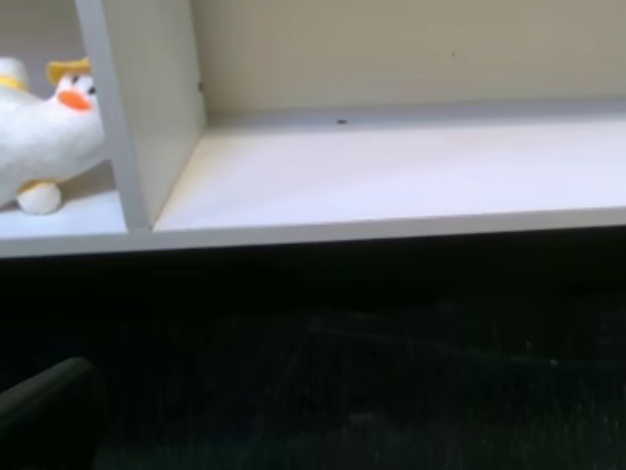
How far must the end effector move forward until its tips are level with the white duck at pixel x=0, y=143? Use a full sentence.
The axial distance from the jaws to the white duck at pixel x=0, y=143 is 20.3 cm.
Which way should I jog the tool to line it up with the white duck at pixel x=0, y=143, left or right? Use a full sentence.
From the hand's current position, the white duck at pixel x=0, y=143 is to the left.
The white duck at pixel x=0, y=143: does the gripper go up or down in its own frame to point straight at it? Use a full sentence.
To aim directly at the white duck at pixel x=0, y=143, the end effector must shift, in its own frame, down.
